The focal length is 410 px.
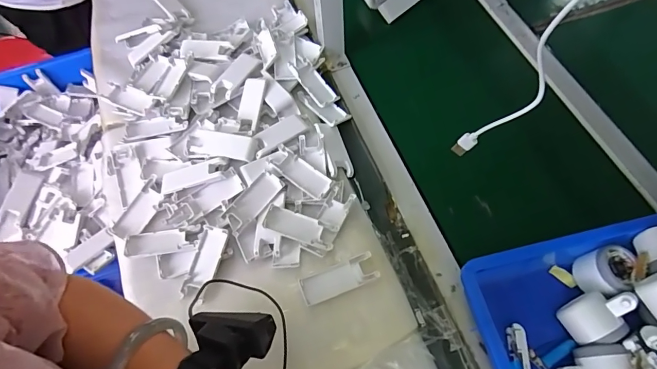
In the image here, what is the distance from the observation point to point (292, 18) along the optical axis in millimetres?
777

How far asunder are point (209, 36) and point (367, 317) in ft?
1.87

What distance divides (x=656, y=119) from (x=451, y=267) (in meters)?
0.57

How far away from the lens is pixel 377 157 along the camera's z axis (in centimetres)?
65.5

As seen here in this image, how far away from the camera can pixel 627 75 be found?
804mm

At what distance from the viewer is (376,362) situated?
503mm

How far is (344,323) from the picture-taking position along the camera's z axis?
521 mm

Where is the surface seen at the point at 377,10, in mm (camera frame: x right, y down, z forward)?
(96, -344, 803)

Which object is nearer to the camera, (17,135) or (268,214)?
(268,214)

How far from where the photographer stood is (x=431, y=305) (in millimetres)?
538

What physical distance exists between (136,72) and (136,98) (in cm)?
6.4

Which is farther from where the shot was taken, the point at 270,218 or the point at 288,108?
the point at 288,108

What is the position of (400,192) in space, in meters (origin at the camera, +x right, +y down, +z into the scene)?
(0.110, 0.012, 0.620)

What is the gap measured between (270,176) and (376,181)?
0.16 m

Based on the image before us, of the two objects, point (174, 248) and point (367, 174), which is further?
point (367, 174)

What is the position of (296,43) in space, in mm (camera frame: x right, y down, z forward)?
(-59, -257, 739)

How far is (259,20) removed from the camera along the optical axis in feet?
2.51

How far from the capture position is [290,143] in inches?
24.91

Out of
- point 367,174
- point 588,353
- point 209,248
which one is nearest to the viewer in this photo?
point 588,353

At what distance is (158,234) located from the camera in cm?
59.0

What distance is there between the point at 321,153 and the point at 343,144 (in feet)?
0.15

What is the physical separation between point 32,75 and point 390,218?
2.596 feet

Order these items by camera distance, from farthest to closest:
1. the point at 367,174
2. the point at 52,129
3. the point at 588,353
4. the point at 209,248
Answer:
the point at 52,129
the point at 367,174
the point at 209,248
the point at 588,353
